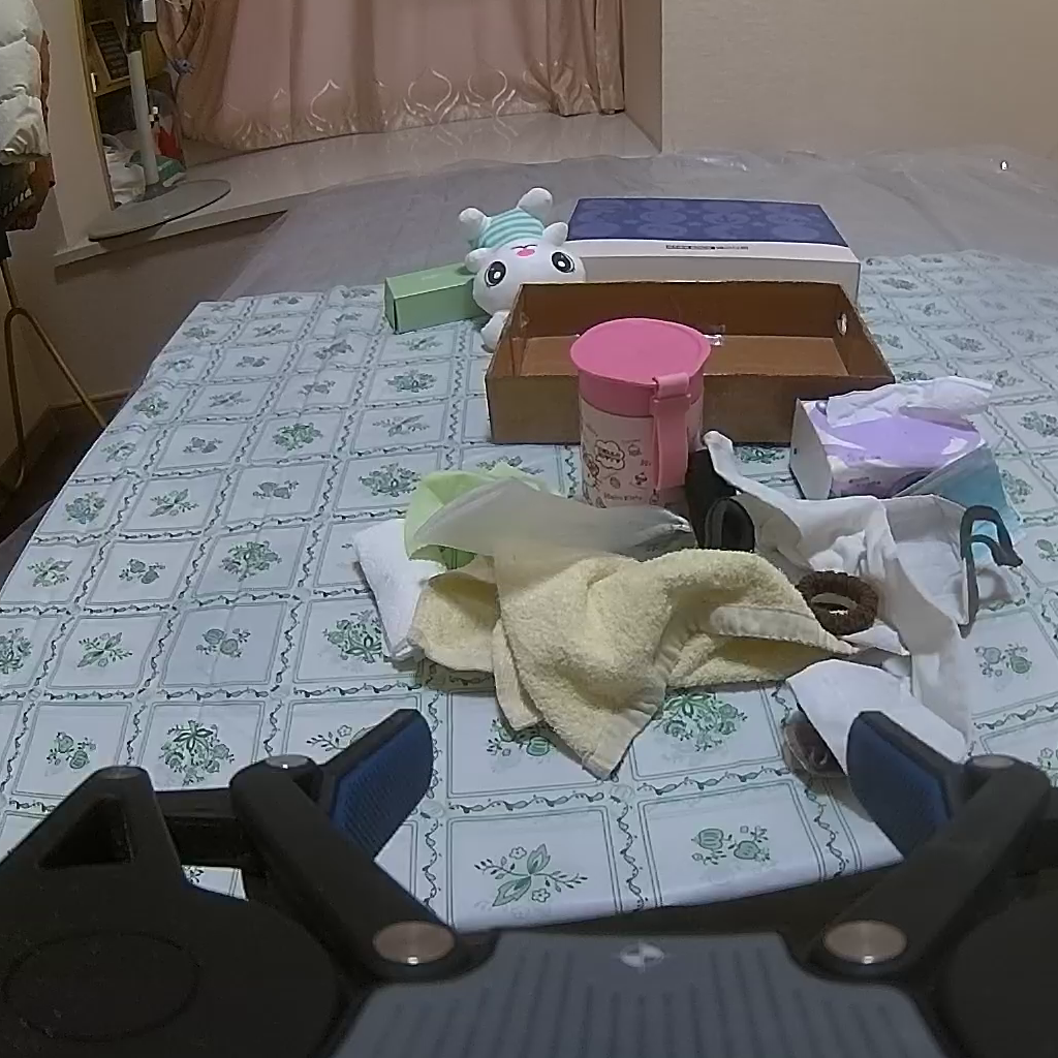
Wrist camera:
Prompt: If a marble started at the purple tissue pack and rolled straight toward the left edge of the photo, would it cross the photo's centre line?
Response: yes

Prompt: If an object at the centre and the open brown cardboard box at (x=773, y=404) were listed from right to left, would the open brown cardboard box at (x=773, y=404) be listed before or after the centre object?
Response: before

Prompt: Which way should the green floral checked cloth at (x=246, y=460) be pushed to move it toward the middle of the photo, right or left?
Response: right

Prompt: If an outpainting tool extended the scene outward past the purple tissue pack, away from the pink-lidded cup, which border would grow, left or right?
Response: right

